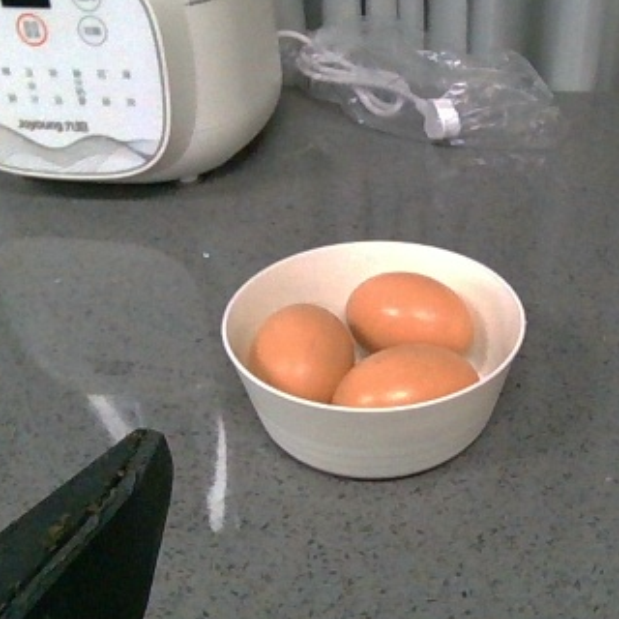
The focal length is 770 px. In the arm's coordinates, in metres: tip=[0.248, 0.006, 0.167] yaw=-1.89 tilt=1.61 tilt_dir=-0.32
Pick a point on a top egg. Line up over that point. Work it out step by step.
Top egg: at (393, 308)
Where the gripper would land: below the image
Error right in the image ≈ -0.014 m
Error up in the image ≈ 0.202 m
Image right, in the arm's axes = (cos(yaw), sin(yaw)) = (cos(-1.89), sin(-1.89)) = (-0.314, -0.949)
Image up, in the arm's axes = (-sin(yaw), cos(yaw)) = (0.949, -0.314)
Move = error right * image right + error up * image up = -0.014 * (-0.314, -0.949) + 0.202 * (0.949, -0.314) = (0.196, -0.050) m
Goal = tip + move = (0.248, 0.006) + (0.196, -0.050) = (0.444, -0.044) m
Distance to move = sqrt(0.196^2 + (-0.050)^2) = 0.202 m
Lined up before the move (within 0.02 m)? 0.202 >= 0.02, so no
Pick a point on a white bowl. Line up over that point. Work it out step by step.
White bowl: at (341, 442)
Where the gripper would land: below the image
Error right in the image ≈ -0.032 m
Error up in the image ≈ 0.136 m
Image right, in the arm's axes = (cos(yaw), sin(yaw)) = (cos(-1.89), sin(-1.89)) = (-0.314, -0.949)
Image up, in the arm's axes = (-sin(yaw), cos(yaw)) = (0.949, -0.314)
Move = error right * image right + error up * image up = -0.032 * (-0.314, -0.949) + 0.136 * (0.949, -0.314) = (0.139, -0.012) m
Goal = tip + move = (0.248, 0.006) + (0.139, -0.012) = (0.387, -0.006) m
Distance to move = sqrt(0.139^2 + (-0.012)^2) = 0.140 m
Lined up before the move (within 0.02 m)? 0.140 >= 0.02, so no
